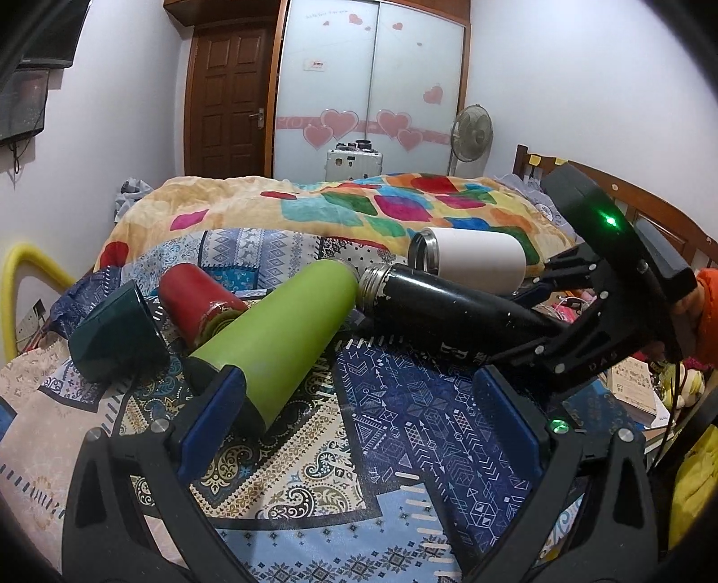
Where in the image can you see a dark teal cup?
(117, 332)

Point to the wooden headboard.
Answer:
[628,197]

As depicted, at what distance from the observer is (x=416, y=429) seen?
166mm

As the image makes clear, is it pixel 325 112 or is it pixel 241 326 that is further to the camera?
pixel 325 112

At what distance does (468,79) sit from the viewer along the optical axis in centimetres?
166.9

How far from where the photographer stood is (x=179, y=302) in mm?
193

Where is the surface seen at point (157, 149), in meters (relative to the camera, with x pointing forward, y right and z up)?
(1.588, -1.661, 1.149)

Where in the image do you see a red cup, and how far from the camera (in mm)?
(193,295), 194 mm

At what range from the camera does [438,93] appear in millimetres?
1755

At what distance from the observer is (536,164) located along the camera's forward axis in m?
1.242

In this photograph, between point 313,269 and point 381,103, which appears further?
point 381,103

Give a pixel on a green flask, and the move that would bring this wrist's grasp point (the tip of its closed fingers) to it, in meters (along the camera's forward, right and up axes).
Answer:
(278, 327), offset (0.038, -0.051, 0.011)

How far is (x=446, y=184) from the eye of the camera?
103.0 centimetres

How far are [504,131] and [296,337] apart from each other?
2.001m

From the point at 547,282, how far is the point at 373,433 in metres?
0.192

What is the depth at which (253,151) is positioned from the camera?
2198 millimetres

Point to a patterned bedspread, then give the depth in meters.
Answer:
(404,425), 0.169 meters

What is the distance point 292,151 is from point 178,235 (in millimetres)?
1636

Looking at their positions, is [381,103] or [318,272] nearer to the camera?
[318,272]

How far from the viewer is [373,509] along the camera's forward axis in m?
0.116

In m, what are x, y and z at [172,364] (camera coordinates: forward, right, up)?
(0.192, -0.162, -0.065)

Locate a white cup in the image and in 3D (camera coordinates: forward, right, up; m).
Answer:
(475, 260), at (0.277, 0.124, 0.031)

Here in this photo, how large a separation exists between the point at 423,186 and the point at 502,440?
1.075 metres
